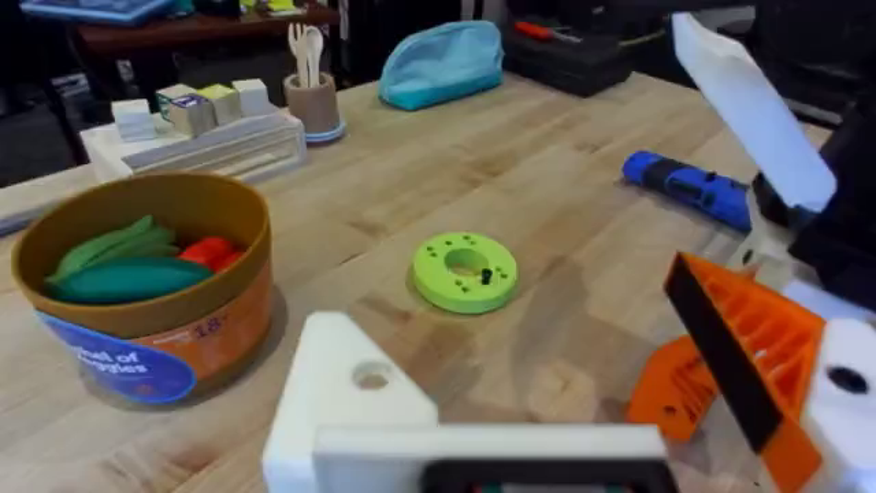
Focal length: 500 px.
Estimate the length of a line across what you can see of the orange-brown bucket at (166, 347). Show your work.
Physical size ≈ 15.4 cm
Edges: (137, 176), (150, 403)
Size in the image = sqrt((150 - 137)^2 + (403 - 176)^2) = 227 px
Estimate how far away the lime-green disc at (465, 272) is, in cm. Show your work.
Physical size ≈ 8.6 cm
Edges: (412, 272), (516, 272)
Size in the image = 516 - 412 = 104 px
Distance from the camera = focal length * physical size / size in the image = 500 * 8.6 / 104 = 41.3 cm
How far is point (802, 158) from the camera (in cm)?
20.0
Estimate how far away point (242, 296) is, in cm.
29.6
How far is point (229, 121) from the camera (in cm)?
52.4
